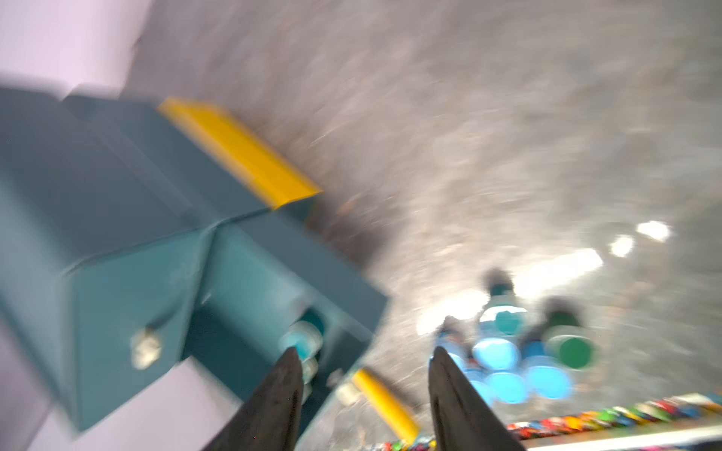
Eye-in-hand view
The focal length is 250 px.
The depth of the green-lidded can seen at (568, 339) is 209 mm.
Centering the tool tip on the green-lidded can seen at (568, 339) calls for a sideways translation of 169 mm to the right.
